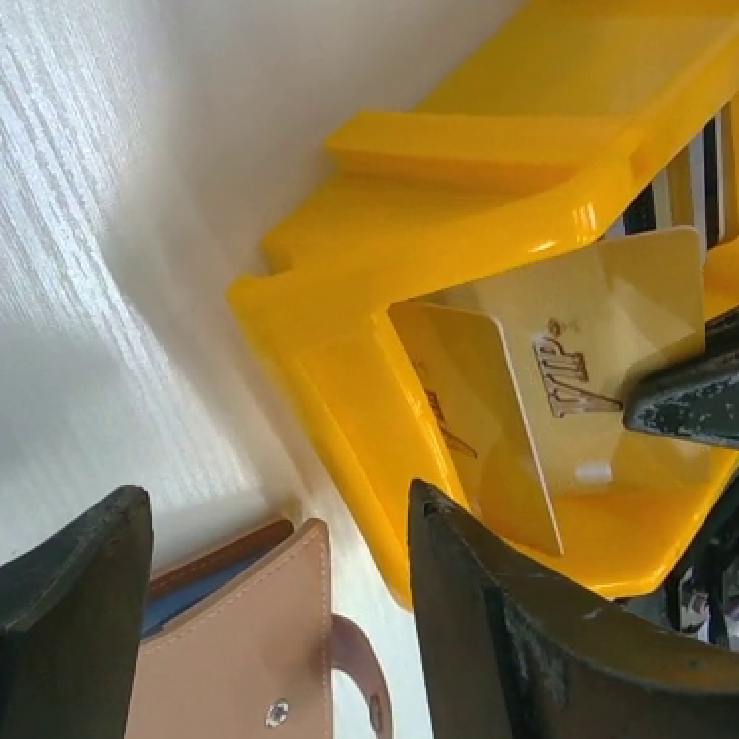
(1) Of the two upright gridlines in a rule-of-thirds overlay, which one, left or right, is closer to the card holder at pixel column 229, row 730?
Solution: Left
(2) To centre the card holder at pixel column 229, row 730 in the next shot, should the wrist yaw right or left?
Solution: Left
